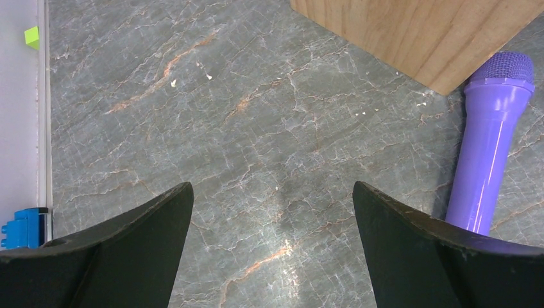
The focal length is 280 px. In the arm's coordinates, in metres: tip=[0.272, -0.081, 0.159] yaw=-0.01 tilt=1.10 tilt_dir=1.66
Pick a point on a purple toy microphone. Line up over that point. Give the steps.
Purple toy microphone: pixel (499, 90)
Spot straight below the gripper: (301, 201)
Gap right in the image ≈ 0.173 m
Gap up in the image ≈ 0.088 m
Image right, in the arm's axes = (cos(yaw), sin(yaw)) = (cos(-0.01), sin(-0.01)) = (1.000, -0.010)
Image up, in the arm's axes = (-sin(yaw), cos(yaw)) = (0.010, 1.000)
Move = gap right * image right + gap up * image up = 0.173 * (1.000, -0.010) + 0.088 * (0.010, 1.000) = (0.174, 0.086) m
Goal = tip + move = (0.272, -0.081) + (0.174, 0.086) = (0.446, 0.005) m
Length of the move = sqrt(0.174^2 + 0.086^2) = 0.194 m
Lined up to begin with (within 0.02 m)? 0.194 >= 0.02, so no
